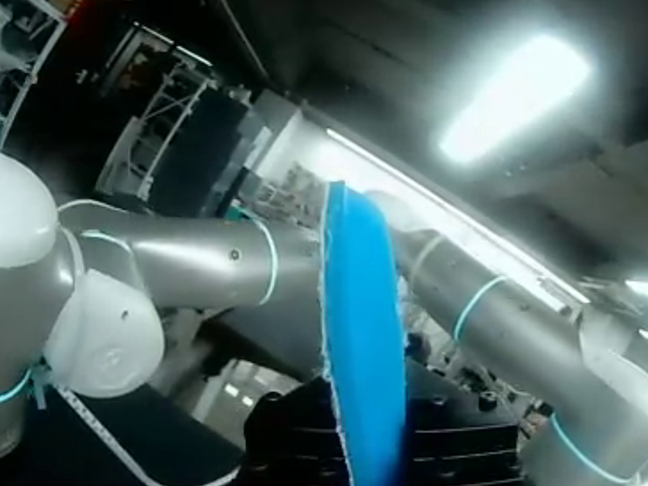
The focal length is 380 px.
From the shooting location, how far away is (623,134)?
1761 mm

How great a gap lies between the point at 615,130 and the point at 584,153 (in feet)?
1.320

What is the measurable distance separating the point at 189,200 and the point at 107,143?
2364 mm

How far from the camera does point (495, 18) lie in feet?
5.759

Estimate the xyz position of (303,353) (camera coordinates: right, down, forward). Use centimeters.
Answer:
(-9.4, 46.4, 154.3)

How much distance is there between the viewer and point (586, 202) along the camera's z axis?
2.661 metres

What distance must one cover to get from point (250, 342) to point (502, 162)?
271.4 centimetres

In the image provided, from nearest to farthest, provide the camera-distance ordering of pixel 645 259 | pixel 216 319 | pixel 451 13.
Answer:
pixel 216 319, pixel 451 13, pixel 645 259

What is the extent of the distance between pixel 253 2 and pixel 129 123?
1815mm

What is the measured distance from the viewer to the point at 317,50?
10.698 feet

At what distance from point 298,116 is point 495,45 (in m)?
2.774

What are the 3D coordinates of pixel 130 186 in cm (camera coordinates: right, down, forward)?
(-208.8, -56.7, 362.5)

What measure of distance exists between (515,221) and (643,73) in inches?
104.03

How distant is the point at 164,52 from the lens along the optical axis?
3.674 meters

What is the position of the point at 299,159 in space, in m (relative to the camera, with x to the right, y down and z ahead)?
(-0.291, -0.964, 4.304)

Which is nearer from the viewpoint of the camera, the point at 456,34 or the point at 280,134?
the point at 456,34

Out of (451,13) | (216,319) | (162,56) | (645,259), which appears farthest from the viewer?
(162,56)

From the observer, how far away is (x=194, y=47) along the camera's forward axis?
3.827m

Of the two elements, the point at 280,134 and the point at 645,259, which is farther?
the point at 280,134

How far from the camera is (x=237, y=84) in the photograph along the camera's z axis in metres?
4.262

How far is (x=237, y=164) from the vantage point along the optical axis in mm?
2212

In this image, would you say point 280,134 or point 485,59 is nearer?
point 485,59

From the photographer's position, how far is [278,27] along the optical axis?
3.236 metres
